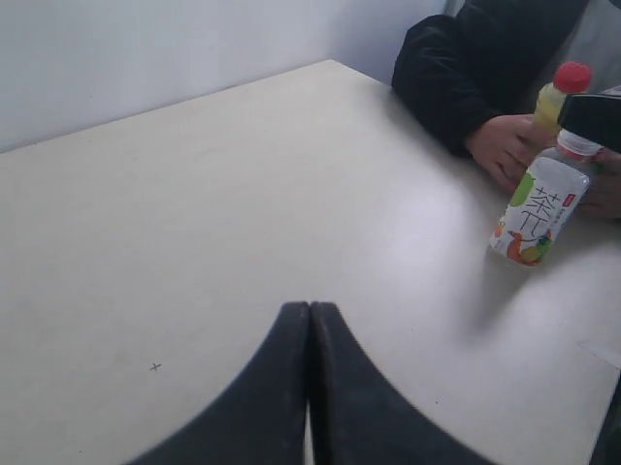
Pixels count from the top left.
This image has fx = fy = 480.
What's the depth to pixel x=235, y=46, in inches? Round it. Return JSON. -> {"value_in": 31}
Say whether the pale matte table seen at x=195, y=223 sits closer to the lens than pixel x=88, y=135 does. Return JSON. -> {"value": true}
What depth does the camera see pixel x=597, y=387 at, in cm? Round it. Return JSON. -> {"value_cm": 45}
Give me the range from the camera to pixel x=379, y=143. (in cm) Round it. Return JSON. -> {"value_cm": 76}
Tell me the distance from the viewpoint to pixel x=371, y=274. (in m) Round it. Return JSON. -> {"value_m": 0.52}
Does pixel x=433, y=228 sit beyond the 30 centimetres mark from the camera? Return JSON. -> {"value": true}
